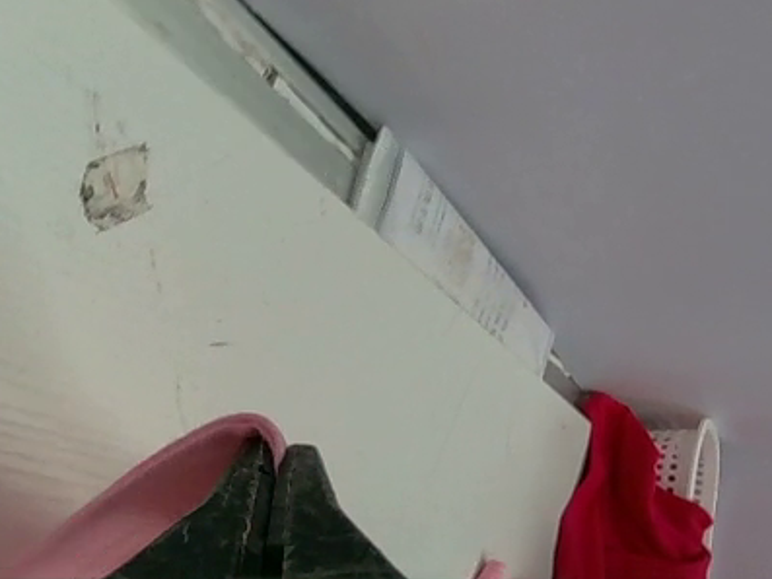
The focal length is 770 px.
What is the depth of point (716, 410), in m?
0.756
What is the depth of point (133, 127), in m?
0.234
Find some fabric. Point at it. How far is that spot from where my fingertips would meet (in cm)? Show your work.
Where the fingertips would meet: pixel (282, 460), depth ≈ 14.9 cm
Fabric: pixel (629, 533), depth ≈ 69.7 cm
Forward = object depth - fingertip depth = 69.7 - 14.9 = 54.8 cm
Right of the fingertips ≈ 29.8 cm
Down from the fingertips ≈ 12.9 cm
Straight-line distance = √(forward² + right² + down²) = √(54.8² + 29.8² + 12.9²) = 63.7 cm
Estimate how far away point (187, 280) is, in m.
0.260
